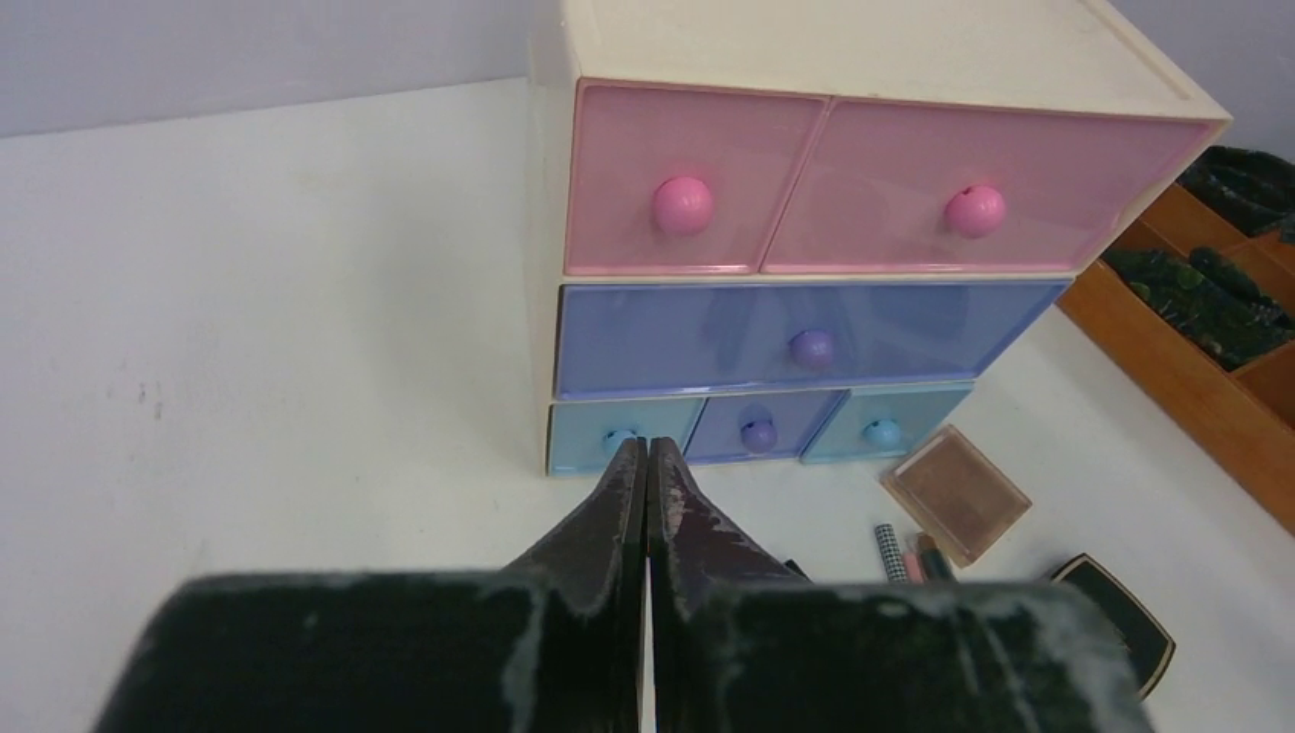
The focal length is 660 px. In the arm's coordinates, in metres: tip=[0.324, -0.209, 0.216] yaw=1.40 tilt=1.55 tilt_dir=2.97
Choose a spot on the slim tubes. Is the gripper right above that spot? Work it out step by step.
Slim tubes: pixel (889, 552)
Going straight down, the gripper lands at: (587, 675)
Error right in the picture ≈ 0.166 m
Error up in the picture ≈ 0.069 m
Picture right, in the arm's axes = (cos(yaw), sin(yaw)) = (cos(1.40), sin(1.40)) = (0.170, 0.985)
Picture up, in the arm's axes = (-sin(yaw), cos(yaw)) = (-0.985, 0.170)
Move = error right * picture right + error up * picture up = 0.166 * (0.170, 0.985) + 0.069 * (-0.985, 0.170) = (-0.040, 0.175) m
New position = tip + move = (0.324, -0.209) + (-0.040, 0.175) = (0.284, -0.034) m
Distance to move = sqrt((-0.040)^2 + 0.175^2) = 0.180 m
Lined up (within 0.02 m)? 0.180 >= 0.02, so no
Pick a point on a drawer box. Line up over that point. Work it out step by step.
Drawer box: pixel (817, 164)
Going straight down, the gripper lands at: (587, 675)
Error right in the picture ≈ 0.054 m
Error up in the picture ≈ 0.108 m
Picture right, in the arm's axes = (cos(yaw), sin(yaw)) = (cos(1.40), sin(1.40)) = (0.170, 0.985)
Picture up, in the arm's axes = (-sin(yaw), cos(yaw)) = (-0.985, 0.170)
Move = error right * picture right + error up * picture up = 0.054 * (0.170, 0.985) + 0.108 * (-0.985, 0.170) = (-0.097, 0.072) m
New position = tip + move = (0.324, -0.209) + (-0.097, 0.072) = (0.227, -0.137) m
Distance to move = sqrt((-0.097)^2 + 0.072^2) = 0.121 m
Lined up before the move (within 0.02 m)? 0.121 >= 0.02, so no
